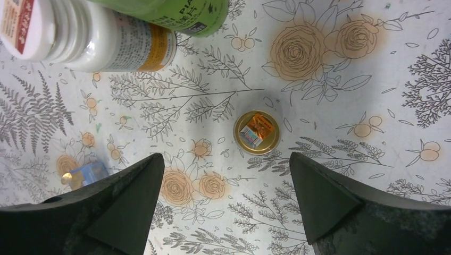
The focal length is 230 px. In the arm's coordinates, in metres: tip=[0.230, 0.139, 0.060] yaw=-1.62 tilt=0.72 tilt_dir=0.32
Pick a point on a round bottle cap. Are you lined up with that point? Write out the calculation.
Round bottle cap: pixel (28, 47)
Spot straight below the gripper: (242, 141)
Gap right in the image ≈ -0.080 m
Gap up in the image ≈ 0.066 m
Image right, in the arm's axes = (cos(yaw), sin(yaw)) = (cos(-1.62), sin(-1.62)) = (-0.049, -0.999)
Image up, in the arm's axes = (-sin(yaw), cos(yaw)) = (0.999, -0.049)
Move = gap right * image right + gap up * image up = -0.080 * (-0.049, -0.999) + 0.066 * (0.999, -0.049) = (0.070, 0.077) m
Goal = tip + move = (0.230, 0.139) + (0.070, 0.077) = (0.300, 0.216) m
Length of the move = sqrt(0.070^2 + 0.077^2) = 0.104 m
Lined up (within 0.02 m)? 0.104 >= 0.02, so no
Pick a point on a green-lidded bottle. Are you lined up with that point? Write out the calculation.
Green-lidded bottle: pixel (193, 17)
Spot straight below the gripper: (242, 141)
Gap right in the image ≈ -0.023 m
Gap up in the image ≈ 0.089 m
Image right, in the arm's axes = (cos(yaw), sin(yaw)) = (cos(-1.62), sin(-1.62)) = (-0.049, -0.999)
Image up, in the arm's axes = (-sin(yaw), cos(yaw)) = (0.999, -0.049)
Move = gap right * image right + gap up * image up = -0.023 * (-0.049, -0.999) + 0.089 * (0.999, -0.049) = (0.090, 0.019) m
Goal = tip + move = (0.230, 0.139) + (0.090, 0.019) = (0.320, 0.158) m
Length of the move = sqrt(0.090^2 + 0.019^2) = 0.092 m
Lined up (within 0.02 m)? 0.092 >= 0.02, so no
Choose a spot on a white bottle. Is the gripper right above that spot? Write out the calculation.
White bottle: pixel (69, 32)
Spot straight below the gripper: (242, 141)
Gap right in the image ≈ -0.068 m
Gap up in the image ≈ 0.074 m
Image right, in the arm's axes = (cos(yaw), sin(yaw)) = (cos(-1.62), sin(-1.62)) = (-0.049, -0.999)
Image up, in the arm's axes = (-sin(yaw), cos(yaw)) = (0.999, -0.049)
Move = gap right * image right + gap up * image up = -0.068 * (-0.049, -0.999) + 0.074 * (0.999, -0.049) = (0.077, 0.064) m
Goal = tip + move = (0.230, 0.139) + (0.077, 0.064) = (0.307, 0.203) m
Length of the move = sqrt(0.077^2 + 0.064^2) = 0.100 m
Lined up (within 0.02 m)? 0.100 >= 0.02, so no
